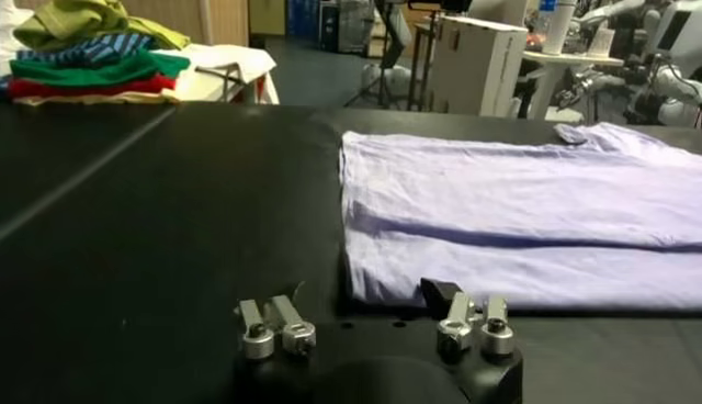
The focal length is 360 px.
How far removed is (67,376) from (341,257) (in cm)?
17.4

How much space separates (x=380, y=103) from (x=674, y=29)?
2168 mm

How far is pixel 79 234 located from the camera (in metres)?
0.284

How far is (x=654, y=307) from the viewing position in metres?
0.248

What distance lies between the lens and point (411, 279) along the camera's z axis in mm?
249

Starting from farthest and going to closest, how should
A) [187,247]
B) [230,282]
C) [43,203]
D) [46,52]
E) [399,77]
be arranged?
[399,77], [46,52], [43,203], [187,247], [230,282]

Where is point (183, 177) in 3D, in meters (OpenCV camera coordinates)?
(-0.174, -0.027, 0.373)

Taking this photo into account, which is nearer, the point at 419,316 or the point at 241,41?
the point at 419,316

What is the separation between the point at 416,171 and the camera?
0.408 m

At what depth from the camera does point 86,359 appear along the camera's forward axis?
192 millimetres

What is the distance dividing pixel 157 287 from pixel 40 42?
0.587m

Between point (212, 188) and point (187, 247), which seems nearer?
point (187, 247)

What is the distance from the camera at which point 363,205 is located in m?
0.335

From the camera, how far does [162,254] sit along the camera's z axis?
0.269 meters

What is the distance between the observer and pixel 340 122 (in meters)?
0.541

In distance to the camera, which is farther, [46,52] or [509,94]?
[509,94]

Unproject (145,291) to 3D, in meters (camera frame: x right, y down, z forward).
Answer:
(-0.136, 0.058, 0.236)

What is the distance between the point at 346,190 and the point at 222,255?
139mm

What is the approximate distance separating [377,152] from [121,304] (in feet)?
1.013

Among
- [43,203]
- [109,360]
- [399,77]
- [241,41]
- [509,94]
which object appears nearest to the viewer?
[109,360]

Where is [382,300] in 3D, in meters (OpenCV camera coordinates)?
(0.020, 0.064, 0.236)

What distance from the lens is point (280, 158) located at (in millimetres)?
422

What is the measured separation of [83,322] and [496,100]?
1.351 m
